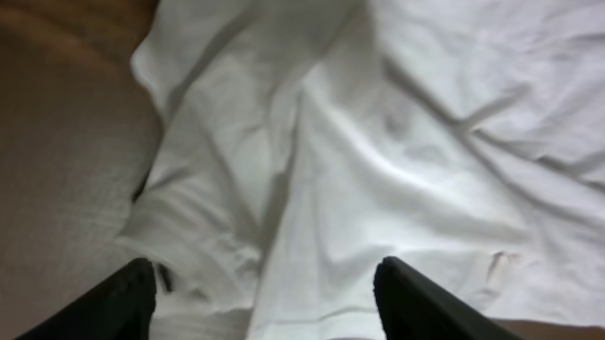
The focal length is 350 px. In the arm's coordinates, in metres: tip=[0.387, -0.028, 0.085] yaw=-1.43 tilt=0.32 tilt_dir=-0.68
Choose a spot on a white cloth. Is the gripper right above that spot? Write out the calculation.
White cloth: at (369, 86)
Going straight down, the gripper lands at: (223, 175)
Offset right in the image ≈ 0.080 m
Offset up in the image ≈ 0.046 m
Image right, in the arm's axes = (cos(yaw), sin(yaw)) = (cos(-1.43), sin(-1.43)) = (0.140, -0.990)
Image up, in the arm's axes = (-sin(yaw), cos(yaw)) = (0.990, 0.140)
Move = offset right × image right + offset up × image up = 0.080 × (0.140, -0.990) + 0.046 × (0.990, 0.140) = (0.057, -0.073) m
Goal = tip + move = (0.387, -0.028) + (0.057, -0.073) = (0.444, -0.101) m
Distance to move = √(0.057² + (-0.073)²) = 0.093 m
Lined up (within 0.02 m)? 0.093 ≥ 0.02, so no
